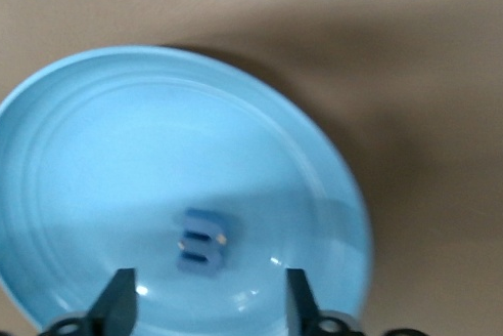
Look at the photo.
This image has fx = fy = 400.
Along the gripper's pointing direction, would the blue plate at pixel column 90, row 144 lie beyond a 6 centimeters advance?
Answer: nope
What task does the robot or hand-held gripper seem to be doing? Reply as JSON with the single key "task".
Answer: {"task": "picking up or placing a small blue object on a plate"}
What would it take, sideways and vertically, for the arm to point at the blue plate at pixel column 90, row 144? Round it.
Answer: 6 centimeters to the left, then 6 centimeters up
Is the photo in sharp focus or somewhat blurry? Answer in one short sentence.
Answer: The photo is somewhat blurry.
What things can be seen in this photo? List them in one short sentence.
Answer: A light blue plate, a small blue object with slots, two dark gripper fingers and a brown surface are in view.
